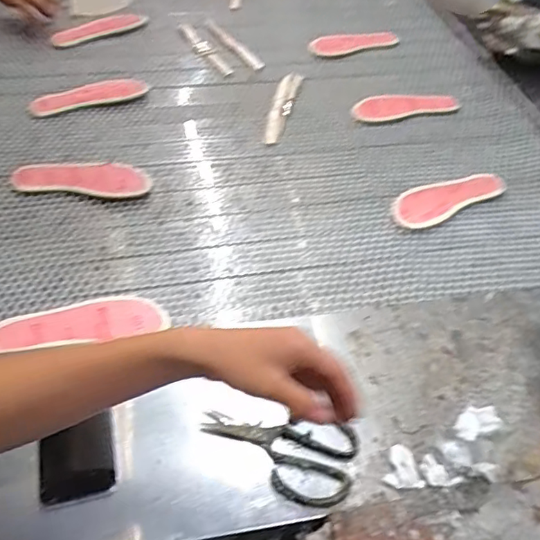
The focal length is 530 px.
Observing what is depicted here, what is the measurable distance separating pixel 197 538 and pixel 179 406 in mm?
142

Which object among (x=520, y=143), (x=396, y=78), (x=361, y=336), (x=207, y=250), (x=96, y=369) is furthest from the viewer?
(x=396, y=78)

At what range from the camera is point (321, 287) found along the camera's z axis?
795 millimetres

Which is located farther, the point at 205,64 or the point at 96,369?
the point at 205,64

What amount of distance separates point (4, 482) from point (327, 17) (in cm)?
122.2

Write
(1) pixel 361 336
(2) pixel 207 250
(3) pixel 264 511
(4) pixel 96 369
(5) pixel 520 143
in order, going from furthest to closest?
(5) pixel 520 143 → (2) pixel 207 250 → (1) pixel 361 336 → (3) pixel 264 511 → (4) pixel 96 369

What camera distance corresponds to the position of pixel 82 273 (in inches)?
30.70

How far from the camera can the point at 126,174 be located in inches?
35.92

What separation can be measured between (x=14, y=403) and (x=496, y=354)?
0.56m

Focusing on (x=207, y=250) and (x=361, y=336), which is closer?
(x=361, y=336)

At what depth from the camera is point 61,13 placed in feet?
3.91

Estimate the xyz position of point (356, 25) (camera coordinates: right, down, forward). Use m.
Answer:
(0.208, -0.592, 1.290)

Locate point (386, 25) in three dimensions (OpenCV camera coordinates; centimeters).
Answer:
(28.6, -60.0, 130.8)

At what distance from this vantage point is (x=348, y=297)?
782 mm

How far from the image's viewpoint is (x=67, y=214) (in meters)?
0.85

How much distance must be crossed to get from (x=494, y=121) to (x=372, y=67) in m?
0.29

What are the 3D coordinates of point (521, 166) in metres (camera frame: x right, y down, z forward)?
(0.466, -0.191, 0.987)

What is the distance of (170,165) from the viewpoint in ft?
3.12

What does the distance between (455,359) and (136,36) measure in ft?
3.29

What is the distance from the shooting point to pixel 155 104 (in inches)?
42.03

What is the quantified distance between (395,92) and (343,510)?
86.0 cm

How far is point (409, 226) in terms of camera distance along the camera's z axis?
0.88 m

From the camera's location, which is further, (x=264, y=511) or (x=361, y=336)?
(x=361, y=336)
